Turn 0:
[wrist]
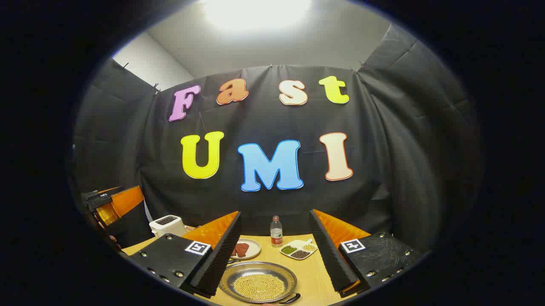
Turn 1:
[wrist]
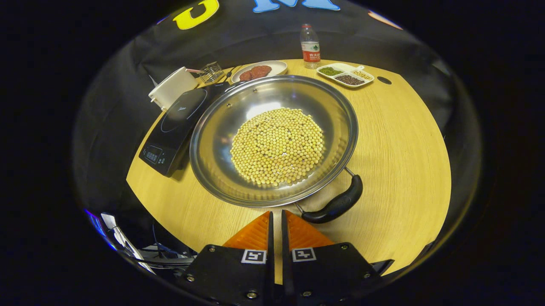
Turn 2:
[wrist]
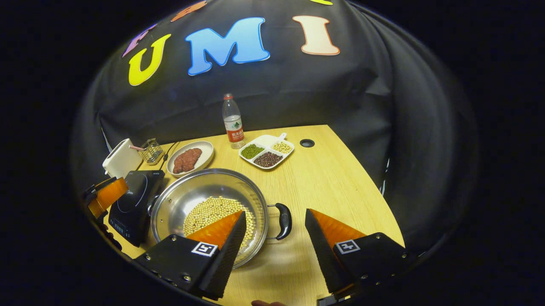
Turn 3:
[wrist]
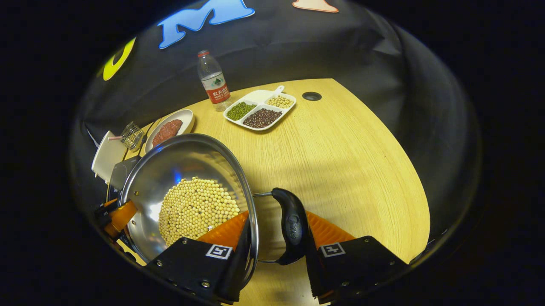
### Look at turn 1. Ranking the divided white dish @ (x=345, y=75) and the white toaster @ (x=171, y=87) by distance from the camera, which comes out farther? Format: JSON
{"result": "white toaster"}

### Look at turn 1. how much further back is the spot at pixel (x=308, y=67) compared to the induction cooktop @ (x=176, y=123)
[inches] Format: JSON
{"result_in": 3.7}

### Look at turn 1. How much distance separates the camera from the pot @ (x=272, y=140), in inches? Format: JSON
{"result_in": 9.4}

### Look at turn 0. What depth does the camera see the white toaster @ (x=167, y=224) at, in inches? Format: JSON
{"result_in": 17.4}

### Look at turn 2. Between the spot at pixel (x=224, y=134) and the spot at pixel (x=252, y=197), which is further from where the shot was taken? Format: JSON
{"result": "spot at pixel (x=224, y=134)"}

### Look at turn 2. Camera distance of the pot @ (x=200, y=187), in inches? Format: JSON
{"result_in": 12.2}

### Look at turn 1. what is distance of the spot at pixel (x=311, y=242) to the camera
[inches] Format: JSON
{"result_in": 3.2}

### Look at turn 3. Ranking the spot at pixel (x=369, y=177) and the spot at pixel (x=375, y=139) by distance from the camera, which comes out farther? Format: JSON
{"result": "spot at pixel (x=375, y=139)"}

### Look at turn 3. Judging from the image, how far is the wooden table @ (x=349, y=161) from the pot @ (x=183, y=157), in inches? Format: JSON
{"result_in": 11.1}

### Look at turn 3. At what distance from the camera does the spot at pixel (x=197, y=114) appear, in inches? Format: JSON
{"result_in": 15.6}

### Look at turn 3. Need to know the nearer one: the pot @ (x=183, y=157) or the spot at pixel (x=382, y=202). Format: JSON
{"result": "spot at pixel (x=382, y=202)"}

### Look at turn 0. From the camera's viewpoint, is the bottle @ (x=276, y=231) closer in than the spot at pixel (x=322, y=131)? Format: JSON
{"result": true}

